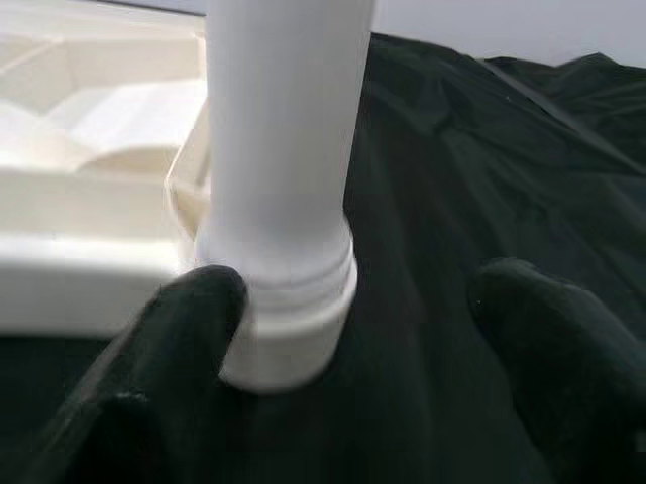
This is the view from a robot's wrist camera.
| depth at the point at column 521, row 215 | 10.2 inches |
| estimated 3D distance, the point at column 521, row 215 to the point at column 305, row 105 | 8.8 inches |
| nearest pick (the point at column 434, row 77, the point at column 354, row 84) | the point at column 354, row 84 |
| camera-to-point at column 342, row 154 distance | 3.7 inches |
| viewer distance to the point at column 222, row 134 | 3.4 inches |
